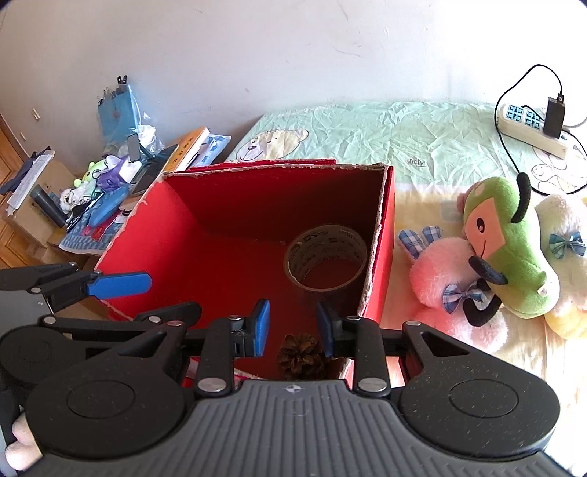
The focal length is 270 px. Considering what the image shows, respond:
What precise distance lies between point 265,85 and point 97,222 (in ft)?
1.766

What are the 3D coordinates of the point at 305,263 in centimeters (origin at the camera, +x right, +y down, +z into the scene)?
(1.1, 2.8, 28.3)

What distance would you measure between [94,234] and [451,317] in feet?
2.397

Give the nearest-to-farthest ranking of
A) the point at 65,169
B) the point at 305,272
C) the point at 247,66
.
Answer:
the point at 305,272 → the point at 247,66 → the point at 65,169

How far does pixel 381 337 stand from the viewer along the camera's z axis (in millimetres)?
85

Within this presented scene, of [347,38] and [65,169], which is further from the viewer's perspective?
[65,169]

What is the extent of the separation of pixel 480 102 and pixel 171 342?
0.633m

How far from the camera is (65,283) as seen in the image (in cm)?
15.3

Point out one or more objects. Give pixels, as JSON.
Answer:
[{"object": "pine cone", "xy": [303, 356]}, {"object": "red cardboard box", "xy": [385, 257]}, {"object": "charger", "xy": [554, 117]}]

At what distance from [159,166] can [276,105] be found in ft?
1.022

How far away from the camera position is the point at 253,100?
23.91 inches

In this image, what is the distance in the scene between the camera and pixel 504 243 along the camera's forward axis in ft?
0.491

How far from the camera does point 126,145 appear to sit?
673 mm

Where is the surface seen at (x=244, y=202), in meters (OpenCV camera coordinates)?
(-0.056, -0.037, 0.298)

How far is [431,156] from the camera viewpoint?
36.6 centimetres

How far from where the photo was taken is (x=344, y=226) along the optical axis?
258 millimetres

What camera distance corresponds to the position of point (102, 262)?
23.3 cm

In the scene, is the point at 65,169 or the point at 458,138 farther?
the point at 65,169
